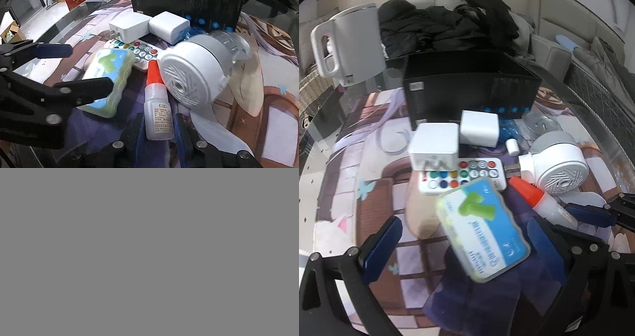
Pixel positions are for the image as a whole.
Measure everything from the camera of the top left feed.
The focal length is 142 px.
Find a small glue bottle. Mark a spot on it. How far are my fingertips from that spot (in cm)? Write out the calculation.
Where the fingertips would meet: at (160, 121), depth ≈ 12.9 cm
Small glue bottle: at (158, 110), depth ≈ 11.3 cm
Ahead = object depth - fingertip depth = 11.3 - 12.9 = -1.6 cm
Right of the fingertips ≈ -0.1 cm
Down from the fingertips ≈ -1.4 cm
Total distance = √(ahead² + right² + down²) = √((-1.6)² + (-0.1)² + (-1.4)²) = 2.1 cm
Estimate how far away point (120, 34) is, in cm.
17.8
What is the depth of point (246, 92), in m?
0.139
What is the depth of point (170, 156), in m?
0.112
